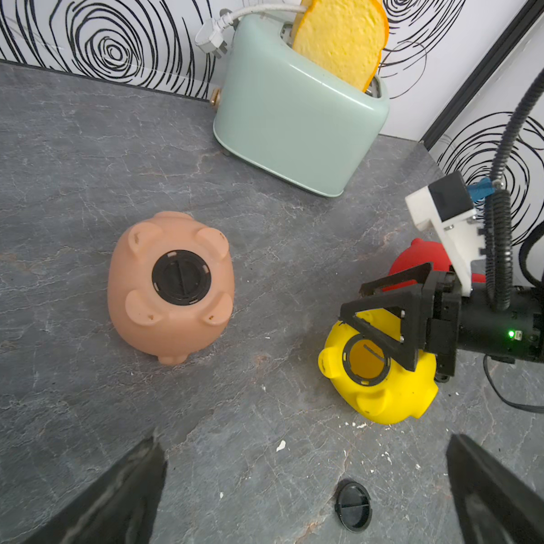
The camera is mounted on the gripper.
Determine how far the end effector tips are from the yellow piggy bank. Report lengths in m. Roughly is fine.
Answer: ~0.21 metres.
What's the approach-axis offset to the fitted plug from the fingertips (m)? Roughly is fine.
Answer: ~0.15 metres.
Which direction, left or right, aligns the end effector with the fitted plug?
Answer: Left.
